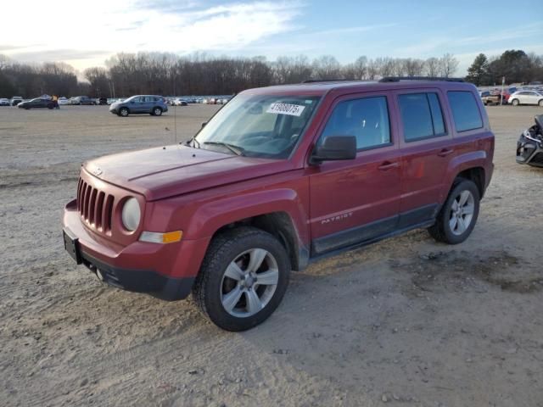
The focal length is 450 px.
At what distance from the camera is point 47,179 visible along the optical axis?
8.98 metres

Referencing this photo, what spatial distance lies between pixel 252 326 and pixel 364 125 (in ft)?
6.90

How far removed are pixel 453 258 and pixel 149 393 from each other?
365 centimetres

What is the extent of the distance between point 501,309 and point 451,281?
607mm

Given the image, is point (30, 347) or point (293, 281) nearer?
point (30, 347)

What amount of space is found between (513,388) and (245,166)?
239 centimetres

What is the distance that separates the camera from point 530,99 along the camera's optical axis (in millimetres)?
43219

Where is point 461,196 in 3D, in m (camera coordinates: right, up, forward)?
(2.34, 0.09, 5.48)

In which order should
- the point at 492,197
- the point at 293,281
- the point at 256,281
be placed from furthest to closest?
the point at 492,197 → the point at 293,281 → the point at 256,281

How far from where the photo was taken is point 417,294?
13.7 feet

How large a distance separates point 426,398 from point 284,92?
2903 millimetres

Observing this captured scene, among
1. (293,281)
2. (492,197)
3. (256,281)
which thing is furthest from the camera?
(492,197)

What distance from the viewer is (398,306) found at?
3959 millimetres

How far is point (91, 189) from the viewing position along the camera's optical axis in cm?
363

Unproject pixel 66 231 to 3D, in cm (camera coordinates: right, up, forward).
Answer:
(-172, -23, 375)

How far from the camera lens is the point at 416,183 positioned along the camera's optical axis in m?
4.69

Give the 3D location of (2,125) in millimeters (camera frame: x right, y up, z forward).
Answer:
(-15195, 4441, 25219)

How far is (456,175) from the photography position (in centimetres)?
521

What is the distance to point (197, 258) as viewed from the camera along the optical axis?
316 cm

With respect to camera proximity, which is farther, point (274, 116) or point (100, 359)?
point (274, 116)

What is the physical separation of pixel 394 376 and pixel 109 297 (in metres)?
2.55

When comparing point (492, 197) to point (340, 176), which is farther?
point (492, 197)

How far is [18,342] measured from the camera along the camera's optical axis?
3.36m
